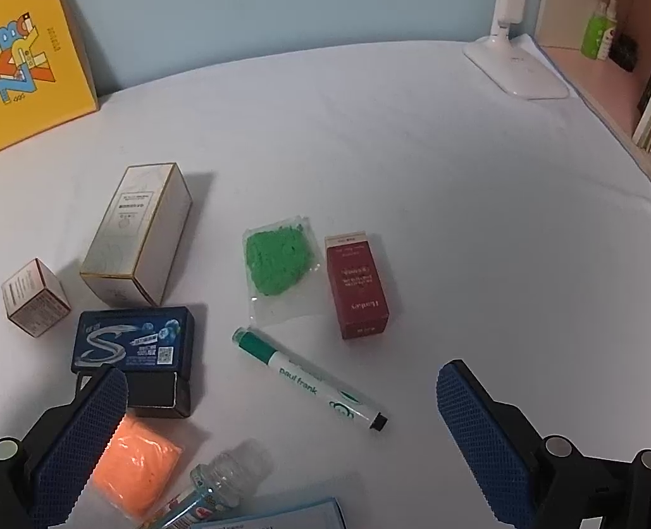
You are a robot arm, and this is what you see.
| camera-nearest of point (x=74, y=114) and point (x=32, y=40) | Point (x=32, y=40). |
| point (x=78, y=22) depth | 37.8 cm. |
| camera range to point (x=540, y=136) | 37.3 cm. |
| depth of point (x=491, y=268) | 28.6 cm. |
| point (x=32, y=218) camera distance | 34.3 cm. |
